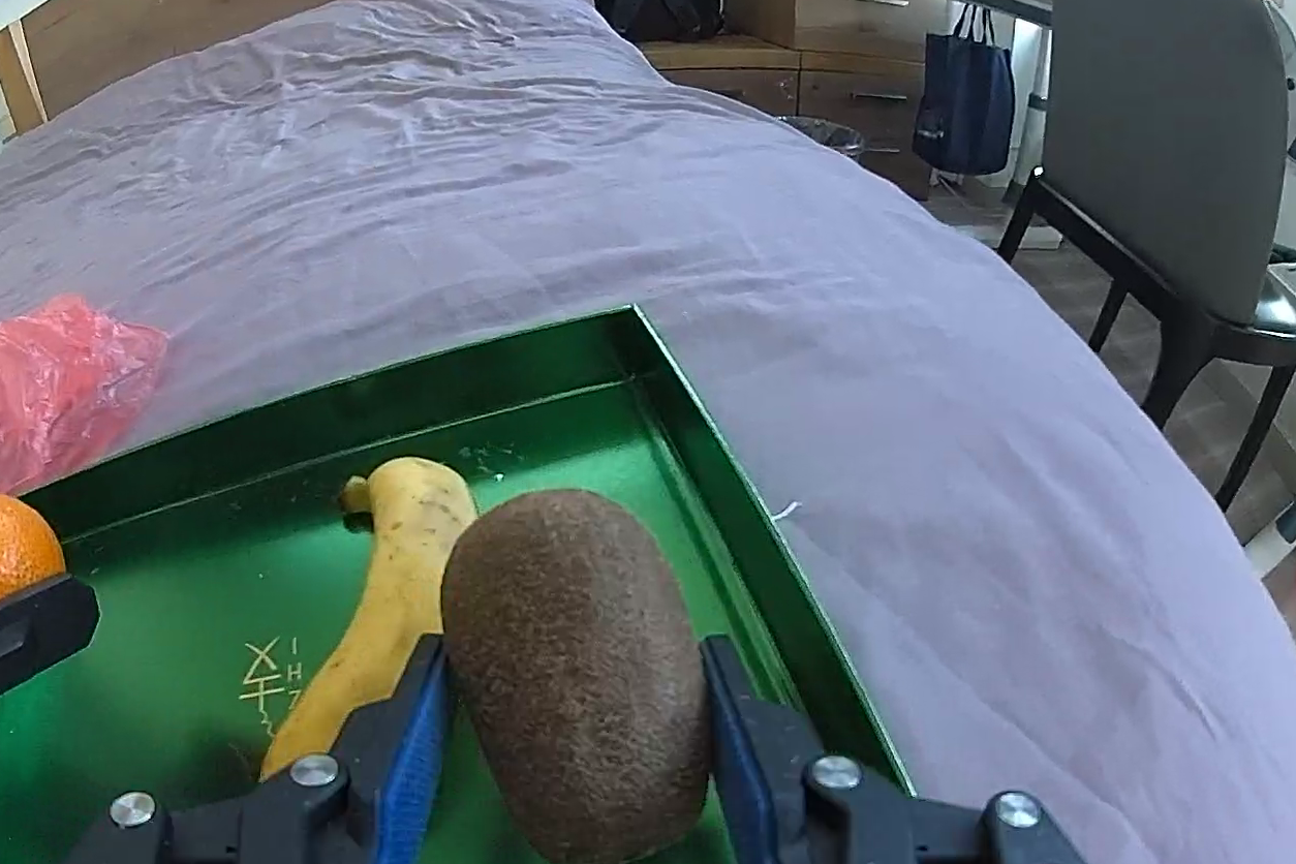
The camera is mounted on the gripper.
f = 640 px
1. When the banana is dragged toward the photo's centre, which side of it leads, right or left?
Right.
2. Which would a tape measure from the camera show a bigger reading for, the brown kiwi or the banana?
The banana.
3. Tapping the banana on its right edge sends it which way, toward the centre or away from the centre of the image?
Away from the centre.
4. Relative to the brown kiwi, does the banana belong to the background or the foreground of the shot?
The background.
